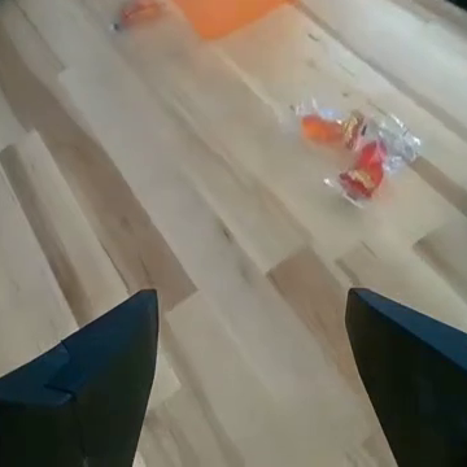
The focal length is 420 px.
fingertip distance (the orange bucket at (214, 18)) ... 37 centimeters
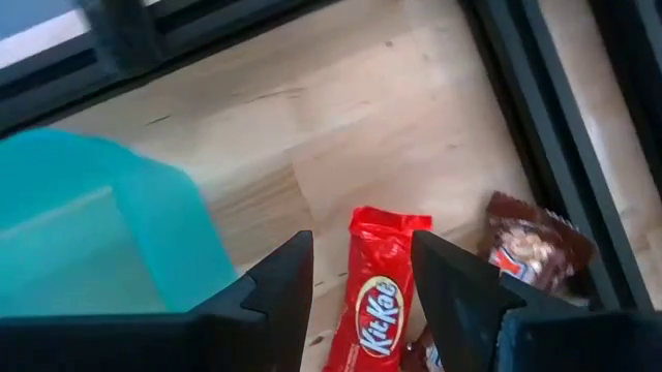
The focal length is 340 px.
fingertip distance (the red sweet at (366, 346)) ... 7 centimeters
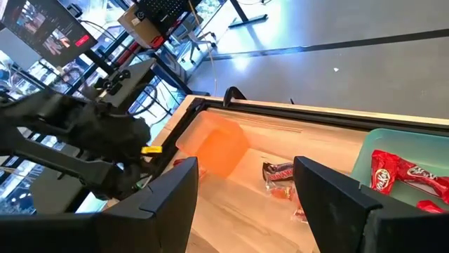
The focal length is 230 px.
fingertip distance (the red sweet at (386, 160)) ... 30 centimeters
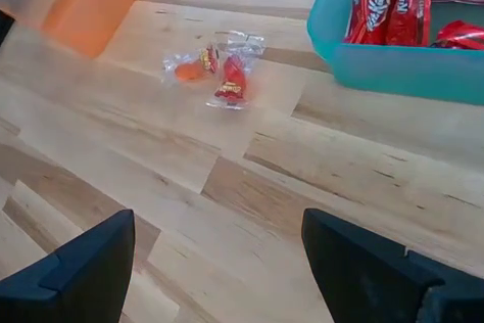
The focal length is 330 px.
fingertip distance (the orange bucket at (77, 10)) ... 35 centimeters
